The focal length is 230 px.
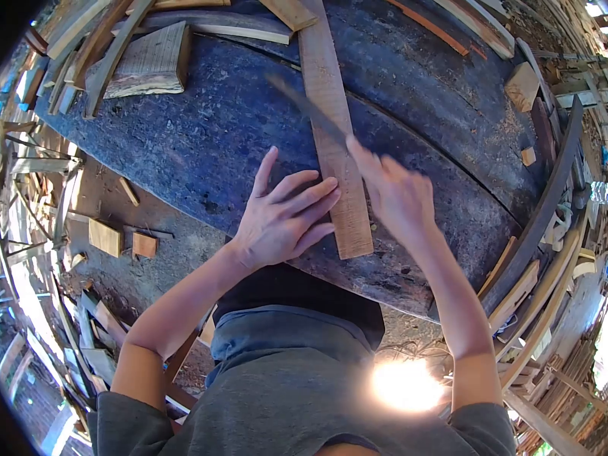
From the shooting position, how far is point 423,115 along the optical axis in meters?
0.30

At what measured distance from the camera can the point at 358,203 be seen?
1.022 ft

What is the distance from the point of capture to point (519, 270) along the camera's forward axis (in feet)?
1.08

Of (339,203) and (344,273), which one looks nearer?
(339,203)

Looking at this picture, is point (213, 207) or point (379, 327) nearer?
point (213, 207)

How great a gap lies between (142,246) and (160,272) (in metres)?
0.16

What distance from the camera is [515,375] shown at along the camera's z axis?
331 millimetres

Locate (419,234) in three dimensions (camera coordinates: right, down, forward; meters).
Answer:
(0.140, 0.007, 0.261)

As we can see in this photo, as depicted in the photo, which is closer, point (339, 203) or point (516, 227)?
point (339, 203)

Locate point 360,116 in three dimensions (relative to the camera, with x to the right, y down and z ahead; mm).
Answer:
(79, -162, 305)

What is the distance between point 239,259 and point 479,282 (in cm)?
44.2

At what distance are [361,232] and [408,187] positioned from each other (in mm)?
97

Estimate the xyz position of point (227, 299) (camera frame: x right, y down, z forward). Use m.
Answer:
(-0.147, 0.134, 0.414)

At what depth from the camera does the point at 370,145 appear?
1.023 feet

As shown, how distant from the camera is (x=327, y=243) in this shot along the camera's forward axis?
0.33 meters

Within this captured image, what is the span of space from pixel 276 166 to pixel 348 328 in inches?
11.16

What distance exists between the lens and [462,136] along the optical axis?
31.4 centimetres

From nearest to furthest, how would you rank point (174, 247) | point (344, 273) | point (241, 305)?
point (344, 273) < point (241, 305) < point (174, 247)

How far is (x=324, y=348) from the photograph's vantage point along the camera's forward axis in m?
0.32

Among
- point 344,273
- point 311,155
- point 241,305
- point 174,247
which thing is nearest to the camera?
point 311,155

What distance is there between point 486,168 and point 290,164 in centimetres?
35.7

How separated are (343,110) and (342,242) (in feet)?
0.60

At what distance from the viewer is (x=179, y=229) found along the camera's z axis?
39.07 inches
